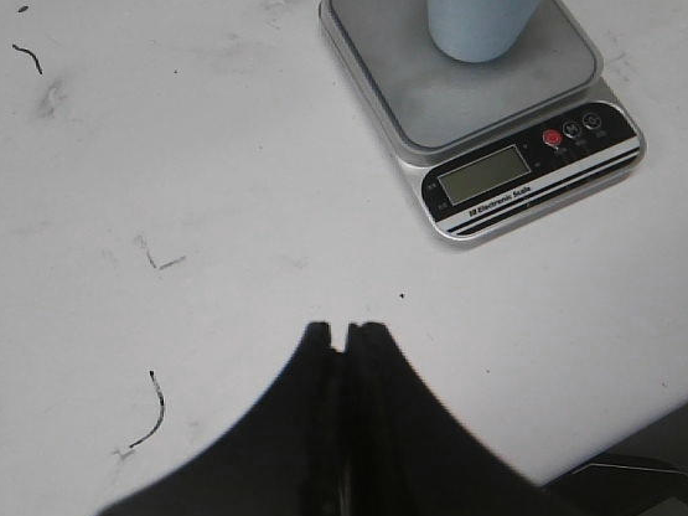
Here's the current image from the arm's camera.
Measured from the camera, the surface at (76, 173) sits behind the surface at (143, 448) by 5.7 centimetres.
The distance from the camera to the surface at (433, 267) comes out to 37.1 centimetres.
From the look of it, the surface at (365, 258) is 37.4 centimetres from the camera.
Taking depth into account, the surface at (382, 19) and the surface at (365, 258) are 15.6 centimetres apart.
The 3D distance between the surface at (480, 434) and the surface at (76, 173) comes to 29.8 centimetres.
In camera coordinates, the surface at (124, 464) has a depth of 33.9 centimetres.
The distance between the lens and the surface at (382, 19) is 38.8 centimetres.
